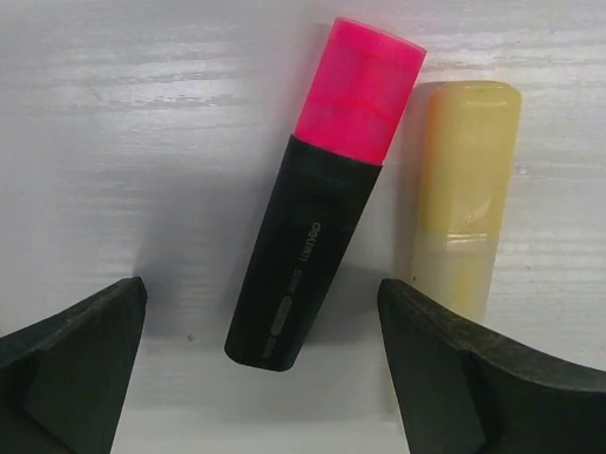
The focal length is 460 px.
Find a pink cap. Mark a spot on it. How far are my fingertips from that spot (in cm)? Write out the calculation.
Where the fingertips would meet: pixel (261, 286), depth ≈ 14.9 cm
Pink cap: pixel (368, 68), depth ≈ 11.4 cm
Ahead = object depth - fingertip depth = 11.4 - 14.9 = -3.5 cm
Right of the fingertips ≈ 2.8 cm
Down from the fingertips ≈ -5.8 cm
Total distance = sqrt(ahead^2 + right^2 + down^2) = sqrt((-3.5)^2 + 2.8^2 + (-5.8)^2) = 7.3 cm
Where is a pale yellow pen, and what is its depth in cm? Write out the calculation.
Pixel: (472, 117)
Opposite edges: (420, 191), (504, 204)
Size in the image = sqrt((504 - 420)^2 + (204 - 191)^2) = 85 px
Physical size ≈ 2.2 cm
Depth = focal length * physical size / size in the image = 460 * 2.2 / 85 = 11.9 cm
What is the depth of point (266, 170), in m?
0.138
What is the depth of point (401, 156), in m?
0.136
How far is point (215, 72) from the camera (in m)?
0.129
